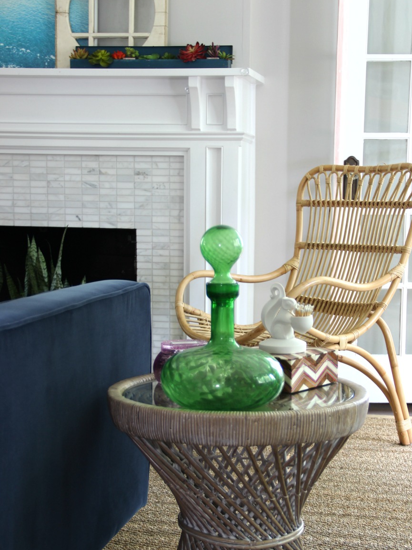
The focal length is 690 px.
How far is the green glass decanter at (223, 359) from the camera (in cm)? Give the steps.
Edges: (207, 230), (263, 405)
Real size ≈ 30.3 cm
Apparent size = √((263 − 207)² + (405 − 230)²) = 184 px
Distance from the camera = focal length × real size ÷ apparent size = 690 × 30.3 ÷ 184 = 113.6 cm
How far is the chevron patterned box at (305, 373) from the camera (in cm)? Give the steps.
Edges: (284, 373), (338, 362)
Real size ≈ 10.4 cm
Apparent size = √((338 − 284)² + (373 − 362)²) = 55 px
Distance from the camera = focal length × real size ÷ apparent size = 690 × 10.4 ÷ 55 = 130.5 cm
